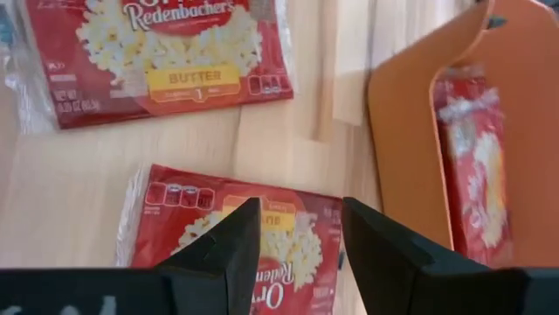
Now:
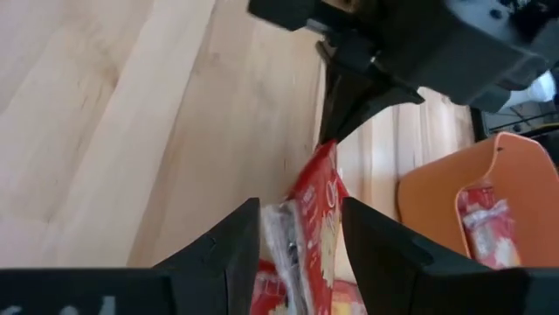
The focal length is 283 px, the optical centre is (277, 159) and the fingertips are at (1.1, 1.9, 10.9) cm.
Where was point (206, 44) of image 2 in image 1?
out of view
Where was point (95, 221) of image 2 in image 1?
out of view
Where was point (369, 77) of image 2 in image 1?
out of view
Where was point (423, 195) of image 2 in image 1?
[395, 88]
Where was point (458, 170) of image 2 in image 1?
[437, 48]
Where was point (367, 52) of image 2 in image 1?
out of view
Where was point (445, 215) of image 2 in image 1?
[418, 108]
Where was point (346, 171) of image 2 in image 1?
[299, 66]
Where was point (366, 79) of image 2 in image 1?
out of view
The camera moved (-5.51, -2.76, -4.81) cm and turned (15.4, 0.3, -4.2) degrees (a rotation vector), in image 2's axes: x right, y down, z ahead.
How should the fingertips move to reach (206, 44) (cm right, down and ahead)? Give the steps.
Match in image 1: out of view, so can't triangulate
Depth by eye ~ 26.2 cm
Right of the camera = (x - centre x) * depth / focal length = (206 - 277) * 26.2 / 283 = -6.6 cm
Down from the camera = (y - centre y) * depth / focal length = (44 - 159) * 26.2 / 283 = -10.6 cm
From the fingertips = (right, down, depth) - fingertips = (-6.6, -10.6, 26.2) - (1.1, 1.9, 10.9) = (-7.7, -12.5, 15.3) cm
Between the fingers? no
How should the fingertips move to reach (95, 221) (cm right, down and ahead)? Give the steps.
Match in image 1: out of view, so can't triangulate
Depth by eye ~ 18.1 cm
Right of the camera = (x - centre x) * depth / focal length = (95 - 277) * 18.1 / 283 = -11.6 cm
Down from the camera = (y - centre y) * depth / focal length = (221 - 159) * 18.1 / 283 = 4.0 cm
From the fingertips = (right, down, depth) - fingertips = (-11.6, 4.0, 18.1) - (1.1, 1.9, 10.9) = (-12.7, 2.1, 7.2) cm
Between the fingers? no
